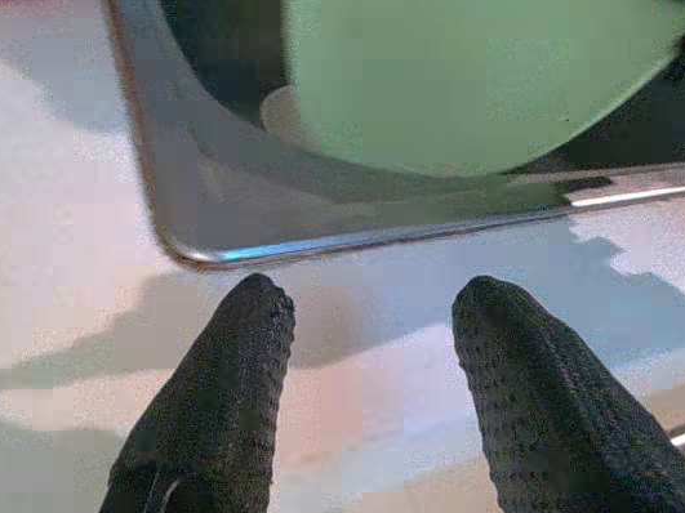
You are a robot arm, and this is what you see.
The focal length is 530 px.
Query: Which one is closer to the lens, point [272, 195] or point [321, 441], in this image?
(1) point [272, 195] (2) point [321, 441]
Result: 2
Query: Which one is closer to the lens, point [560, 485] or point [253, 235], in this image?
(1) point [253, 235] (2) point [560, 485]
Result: 2
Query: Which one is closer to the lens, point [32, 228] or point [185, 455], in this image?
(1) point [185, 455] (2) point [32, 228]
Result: 1
